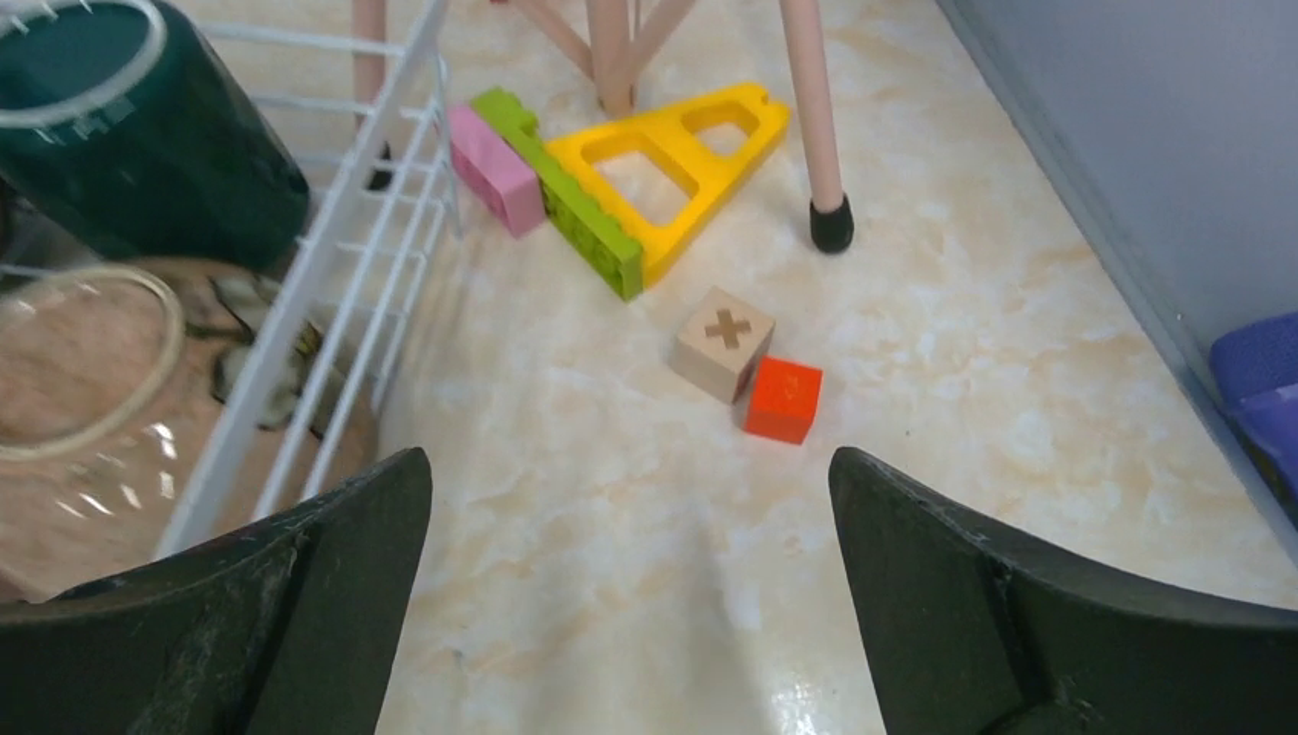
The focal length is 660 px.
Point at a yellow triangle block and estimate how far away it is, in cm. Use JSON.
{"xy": [672, 161], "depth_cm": 33.2}
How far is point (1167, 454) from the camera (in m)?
0.27
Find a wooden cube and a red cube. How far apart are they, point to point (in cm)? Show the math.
Wooden cube: at (723, 342), depth ≈ 26.3 cm
Red cube: at (782, 400), depth ≈ 25.6 cm
Gap in the image plane ≈ 3.2 cm
Depth gap = 26.3 − 25.6 = 0.7 cm
Distance = √(gap in the image plane² + depth gap²) = √(3.2² + 0.7²) = 3.3 cm
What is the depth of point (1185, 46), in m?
0.30
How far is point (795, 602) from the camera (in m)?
0.24
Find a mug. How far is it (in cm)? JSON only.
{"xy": [138, 146], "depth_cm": 22.3}
